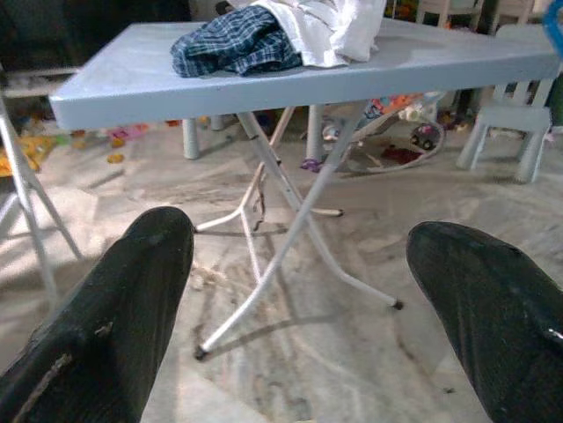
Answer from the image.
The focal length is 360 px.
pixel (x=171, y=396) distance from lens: 0.882 meters.
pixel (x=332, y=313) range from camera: 1.072 meters.
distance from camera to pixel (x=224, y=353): 0.972 meters.
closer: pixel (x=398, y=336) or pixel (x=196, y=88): Pixel (x=196, y=88).
